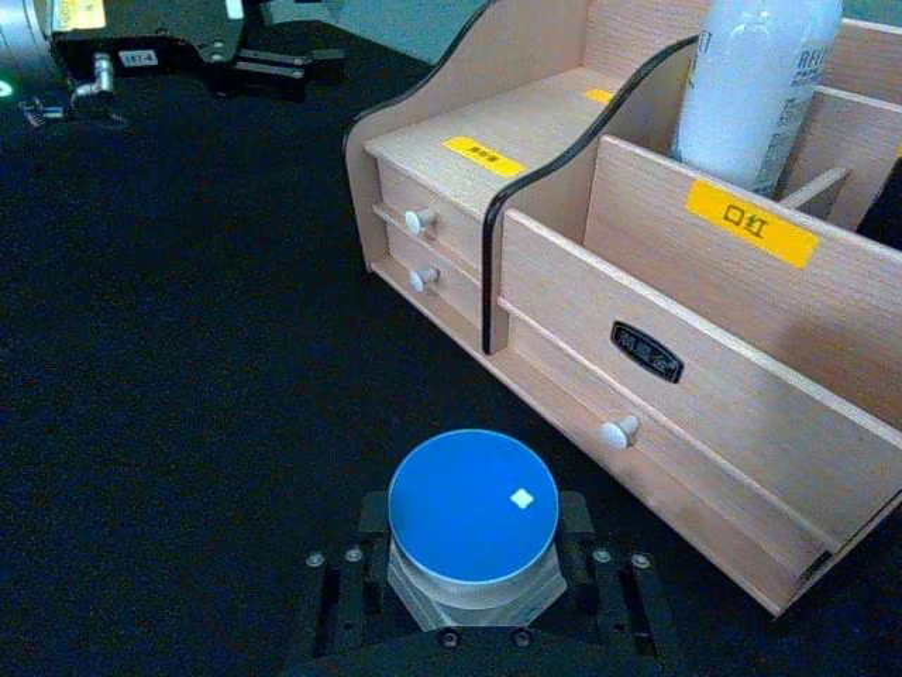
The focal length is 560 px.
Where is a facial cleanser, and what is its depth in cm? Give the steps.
Position in the image: (747, 85)
Opposite edges: (693, 59), (811, 101)
Size in the image = √((811 - 693)² + (101 - 59)²) = 125 px
Real size ≈ 4.5 cm
Depth = focal length · real size / size in the image = 560 · 4.5 / 125 = 20.2 cm
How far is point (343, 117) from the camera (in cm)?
52.1
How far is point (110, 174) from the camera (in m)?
0.451
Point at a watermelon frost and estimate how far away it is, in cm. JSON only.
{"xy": [474, 508], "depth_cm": 15.3}
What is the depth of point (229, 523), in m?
0.231
